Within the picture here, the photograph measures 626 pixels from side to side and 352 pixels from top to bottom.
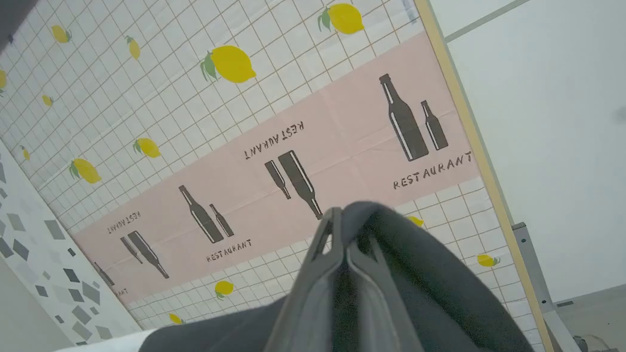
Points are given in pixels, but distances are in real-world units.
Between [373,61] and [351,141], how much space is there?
168 millimetres

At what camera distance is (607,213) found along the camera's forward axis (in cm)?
68.3

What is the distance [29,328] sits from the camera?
1236mm

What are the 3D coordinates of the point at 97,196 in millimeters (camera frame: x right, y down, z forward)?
(-663, 66, 937)

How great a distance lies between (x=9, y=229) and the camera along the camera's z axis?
1152 mm

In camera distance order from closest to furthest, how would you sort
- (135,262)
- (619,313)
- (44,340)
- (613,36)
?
(613,36)
(619,313)
(135,262)
(44,340)

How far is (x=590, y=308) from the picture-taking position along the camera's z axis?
749mm

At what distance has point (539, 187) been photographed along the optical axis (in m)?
0.717

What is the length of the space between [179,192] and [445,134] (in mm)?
699

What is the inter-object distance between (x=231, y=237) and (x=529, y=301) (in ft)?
2.519

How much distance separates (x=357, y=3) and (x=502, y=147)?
499mm

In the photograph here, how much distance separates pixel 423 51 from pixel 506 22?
268mm

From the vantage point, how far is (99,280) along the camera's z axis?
108.3 centimetres

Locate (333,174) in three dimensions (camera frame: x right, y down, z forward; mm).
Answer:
(49, -4, 683)

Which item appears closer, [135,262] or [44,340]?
[135,262]

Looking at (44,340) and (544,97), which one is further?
(44,340)

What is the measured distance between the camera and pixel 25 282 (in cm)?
125.3

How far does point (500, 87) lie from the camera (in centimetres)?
68.0

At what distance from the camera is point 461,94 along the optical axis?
55.1 cm

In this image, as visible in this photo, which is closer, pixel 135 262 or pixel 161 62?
pixel 161 62

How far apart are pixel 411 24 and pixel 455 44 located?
20.9 centimetres

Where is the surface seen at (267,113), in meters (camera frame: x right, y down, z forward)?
(-0.102, -0.143, 0.686)

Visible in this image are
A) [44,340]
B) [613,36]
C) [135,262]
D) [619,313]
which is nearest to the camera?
[613,36]
